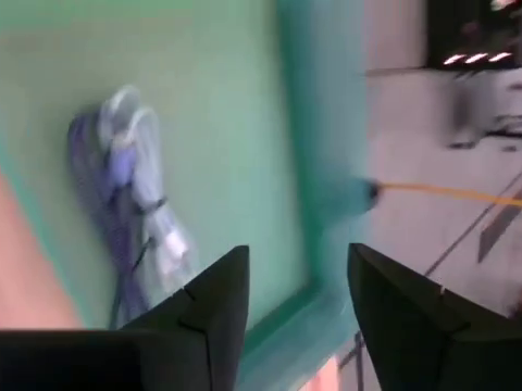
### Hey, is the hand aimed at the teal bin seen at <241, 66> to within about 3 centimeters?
No

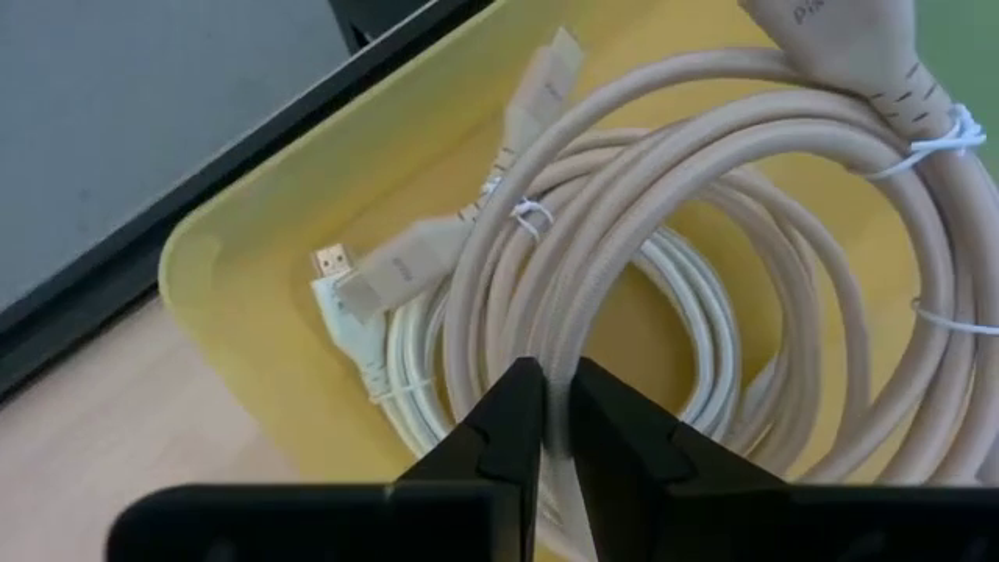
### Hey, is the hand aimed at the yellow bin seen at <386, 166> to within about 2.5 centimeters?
No

